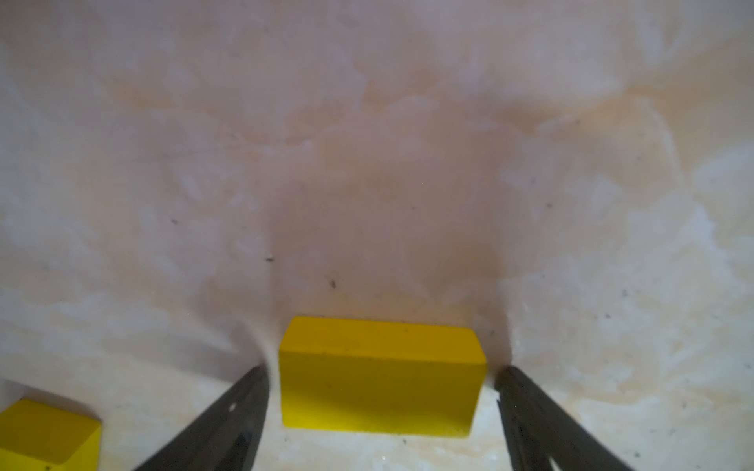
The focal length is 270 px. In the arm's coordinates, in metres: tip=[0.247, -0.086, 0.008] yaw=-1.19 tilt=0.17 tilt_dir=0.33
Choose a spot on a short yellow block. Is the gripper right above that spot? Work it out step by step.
Short yellow block: at (379, 391)
Spot straight below the gripper: (380, 383)
Offset right in the image ≈ 0.000 m
Offset up in the image ≈ 0.011 m, ignoring height (the point only appears below the landing spot because of the viewpoint)
Image right, in the arm's axes = (cos(yaw), sin(yaw)) = (cos(-1.19), sin(-1.19)) = (0.372, -0.928)
Image up, in the arm's axes = (-sin(yaw), cos(yaw)) = (0.928, 0.372)
Move = offset right × image right + offset up × image up = 0.000 × (0.372, -0.928) + 0.011 × (0.928, 0.372) = (0.010, 0.004) m
Goal = tip + move = (0.247, -0.086) + (0.010, 0.004) = (0.257, -0.082) m
Distance to move = √(0.010² + 0.004²) = 0.011 m
Lined up (within 0.02 m)? 0.011 < 0.02, so yes
